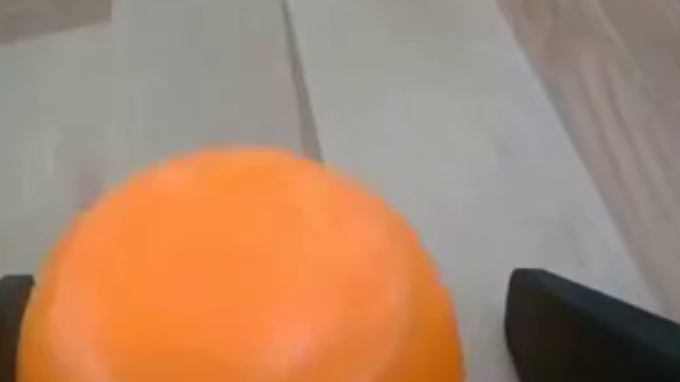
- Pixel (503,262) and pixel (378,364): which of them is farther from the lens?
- Pixel (503,262)
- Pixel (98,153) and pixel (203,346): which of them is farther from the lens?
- Pixel (98,153)
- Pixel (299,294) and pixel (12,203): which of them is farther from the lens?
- Pixel (12,203)
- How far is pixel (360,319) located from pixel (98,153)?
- 9 cm
